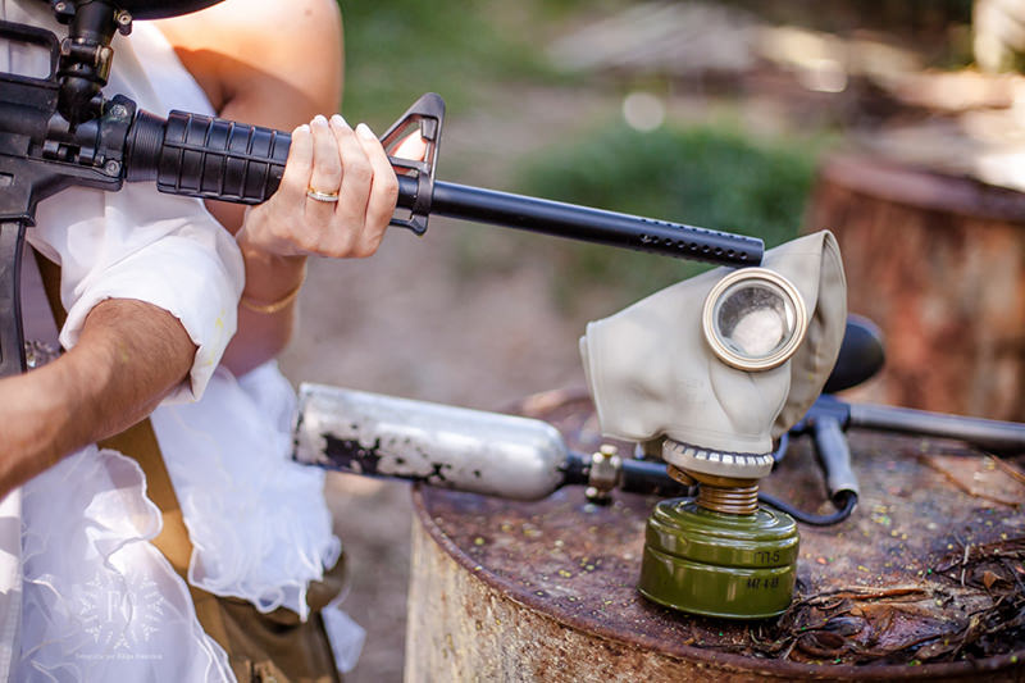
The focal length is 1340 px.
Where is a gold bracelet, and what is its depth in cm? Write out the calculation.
Position in the image: (274, 304)
Edge pixels: (245, 308), (305, 281)
Span in pixels = sqrt((305 - 245)^2 + (308 - 281)^2) = 66 px
True span ≈ 5.3 cm
Distance from the camera = focal length * true span / span in pixels = 1340 * 5.3 / 66 = 107.6 cm
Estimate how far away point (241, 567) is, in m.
1.032
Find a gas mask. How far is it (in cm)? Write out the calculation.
Position in the image: (723, 417)
Edge pixels: (696, 609), (742, 271)
Span in pixels = sqrt((742 - 696)^2 + (609 - 271)^2) = 341 px
True span ≈ 23.6 cm
Distance from the camera = focal length * true span / span in pixels = 1340 * 23.6 / 341 = 92.7 cm
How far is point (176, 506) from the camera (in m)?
1.029
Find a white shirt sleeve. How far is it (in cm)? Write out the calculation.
Position in the image: (145, 265)
Edge pixels: (40, 204), (235, 317)
Span in pixels = sqrt((235 - 40)^2 + (317 - 204)^2) = 225 px
True span ≈ 15.5 cm
Distance from the camera = focal length * true span / span in pixels = 1340 * 15.5 / 225 = 92.3 cm
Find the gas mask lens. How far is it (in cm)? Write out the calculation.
Position in the image: (754, 319)
Edge pixels: (702, 323), (806, 314)
Span in pixels = sqrt((806 - 702)^2 + (323 - 314)^2) = 104 px
True span ≈ 7.1 cm
Distance from the camera = focal length * true span / span in pixels = 1340 * 7.1 / 104 = 91.5 cm
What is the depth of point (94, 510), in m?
0.983
